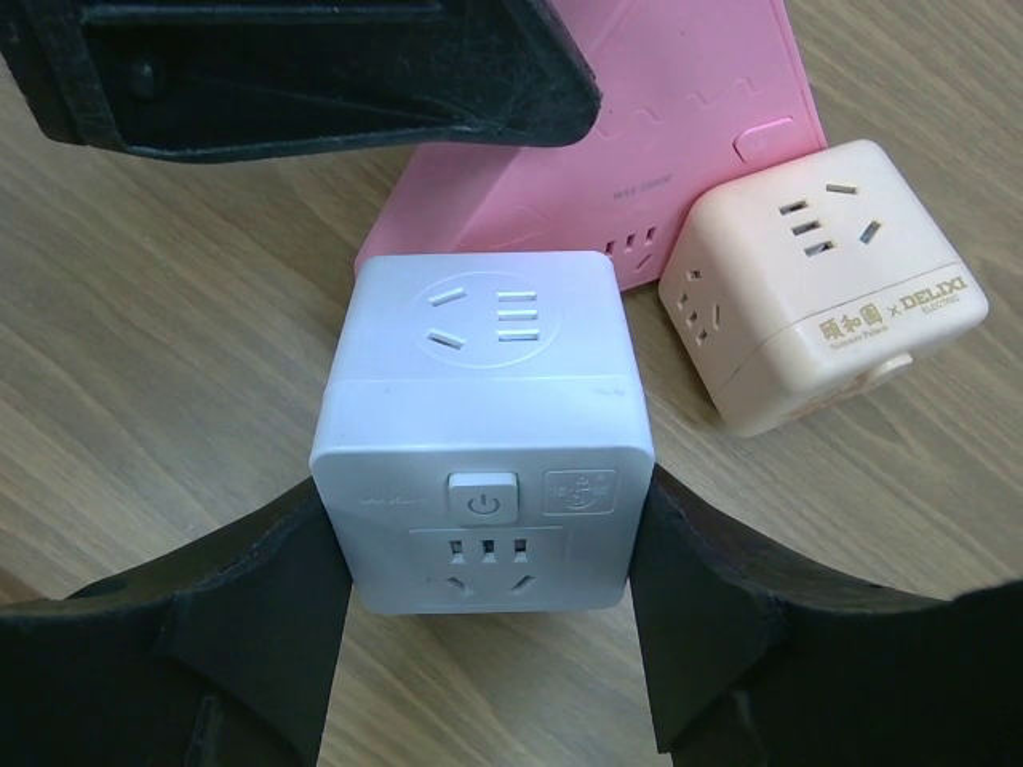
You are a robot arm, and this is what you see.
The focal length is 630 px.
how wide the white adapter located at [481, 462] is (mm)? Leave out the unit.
58

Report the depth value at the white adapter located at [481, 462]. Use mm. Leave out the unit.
107

